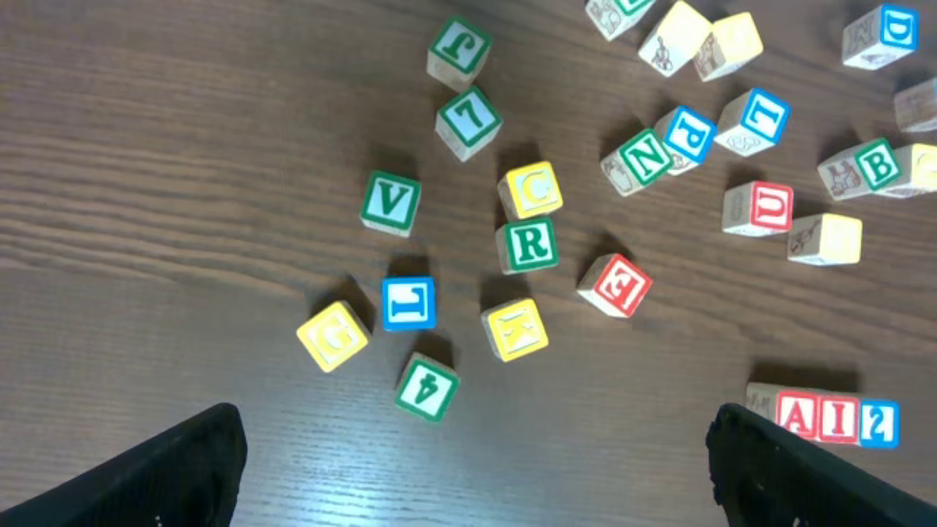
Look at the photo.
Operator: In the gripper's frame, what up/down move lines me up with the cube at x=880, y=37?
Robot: 0.070 metres up
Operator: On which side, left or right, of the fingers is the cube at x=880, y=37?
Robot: right
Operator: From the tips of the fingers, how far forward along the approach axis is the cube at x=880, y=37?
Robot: 0.300 metres
